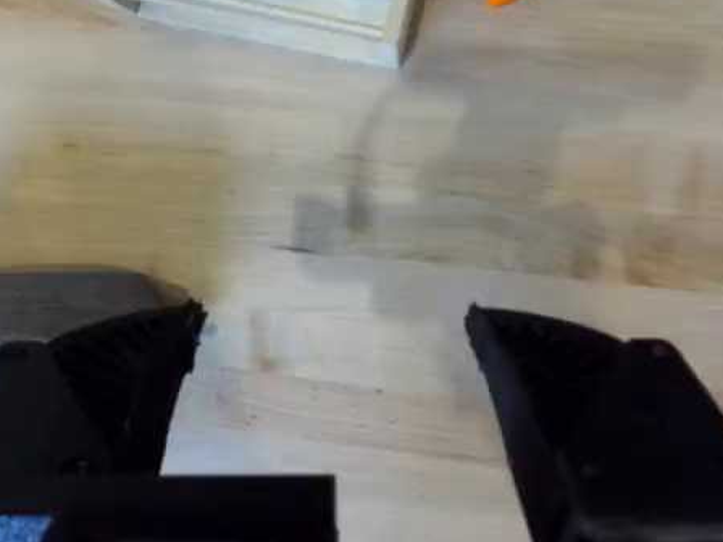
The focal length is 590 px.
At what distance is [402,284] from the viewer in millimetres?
403

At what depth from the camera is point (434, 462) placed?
430 millimetres

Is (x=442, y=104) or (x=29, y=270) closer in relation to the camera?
(x=442, y=104)

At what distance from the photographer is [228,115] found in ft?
1.267

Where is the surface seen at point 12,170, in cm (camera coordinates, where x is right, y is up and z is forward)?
(-25.0, 7.2, 40.8)

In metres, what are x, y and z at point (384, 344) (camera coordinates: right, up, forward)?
(0.016, -0.051, 0.413)

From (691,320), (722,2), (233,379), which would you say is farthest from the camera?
(233,379)

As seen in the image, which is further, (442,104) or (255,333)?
(255,333)

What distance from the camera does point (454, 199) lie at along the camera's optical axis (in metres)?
0.387

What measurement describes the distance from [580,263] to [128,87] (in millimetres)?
321

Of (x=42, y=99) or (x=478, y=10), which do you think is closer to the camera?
(x=478, y=10)

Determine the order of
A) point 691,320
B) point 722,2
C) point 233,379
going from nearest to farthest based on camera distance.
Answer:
point 722,2
point 691,320
point 233,379

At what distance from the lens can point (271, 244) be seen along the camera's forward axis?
1.326ft

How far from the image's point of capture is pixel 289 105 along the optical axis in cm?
38.1

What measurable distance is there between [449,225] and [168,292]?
0.204 m

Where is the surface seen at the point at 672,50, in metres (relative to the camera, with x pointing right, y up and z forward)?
(0.183, 0.130, 0.356)

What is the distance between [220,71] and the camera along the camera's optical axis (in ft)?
1.247

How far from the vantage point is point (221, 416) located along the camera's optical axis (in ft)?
1.436

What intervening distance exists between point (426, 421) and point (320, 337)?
0.316 ft

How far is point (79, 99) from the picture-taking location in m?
0.392

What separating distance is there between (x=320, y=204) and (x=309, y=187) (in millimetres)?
13

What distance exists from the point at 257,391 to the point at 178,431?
7.4 cm

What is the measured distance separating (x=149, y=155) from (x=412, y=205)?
18.3 centimetres
